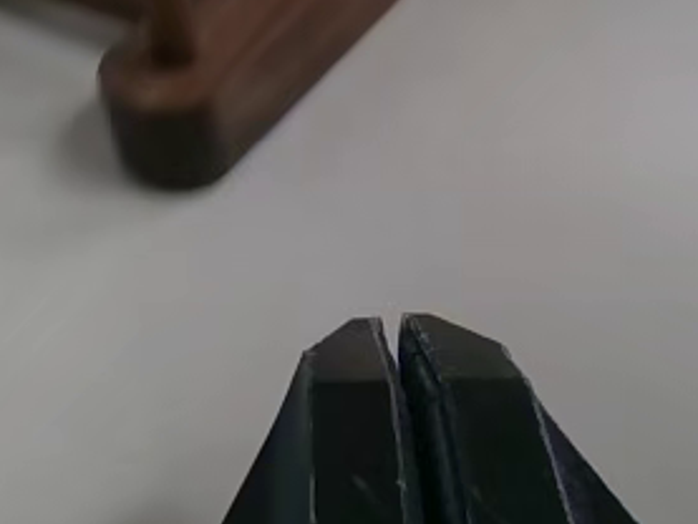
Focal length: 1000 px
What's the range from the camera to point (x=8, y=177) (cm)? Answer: 17.6 cm.
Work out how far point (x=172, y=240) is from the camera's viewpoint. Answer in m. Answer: 0.166 m.
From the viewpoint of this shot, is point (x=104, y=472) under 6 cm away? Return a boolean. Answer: False
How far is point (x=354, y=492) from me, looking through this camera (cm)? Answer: 6.9 cm.
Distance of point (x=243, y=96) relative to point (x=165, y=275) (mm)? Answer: 35 mm.
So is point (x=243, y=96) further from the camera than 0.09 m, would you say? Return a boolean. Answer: True
